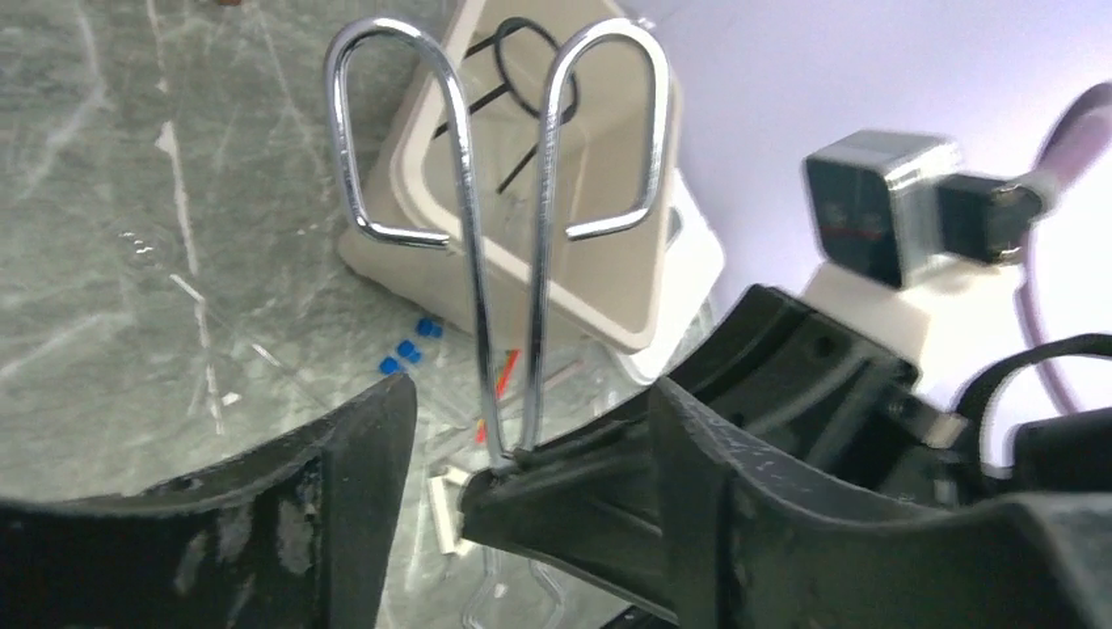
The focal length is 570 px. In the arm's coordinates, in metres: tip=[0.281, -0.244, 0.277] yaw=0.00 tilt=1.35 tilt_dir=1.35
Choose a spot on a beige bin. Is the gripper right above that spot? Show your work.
Beige bin: pixel (603, 291)
Where the gripper would land: (225, 465)
Gap right in the picture ≈ 0.213 m
Gap up in the picture ≈ 0.145 m
Picture right, in the arm's axes = (cos(yaw), sin(yaw)) = (cos(0.00), sin(0.00)) = (1.000, 0.000)
Picture up, in the arm's axes = (-sin(yaw), cos(yaw)) = (0.000, 1.000)
Move = gap right · picture right + gap up · picture up = 0.213 · (1.000, 0.000) + 0.145 · (0.000, 1.000) = (0.213, 0.145) m
Target = tip + move = (0.281, -0.244) + (0.213, 0.145) = (0.494, -0.099) m
Distance to move = √(0.213² + 0.145²) = 0.258 m
Lined up (within 0.02 m)? 0.258 ≥ 0.02, so no
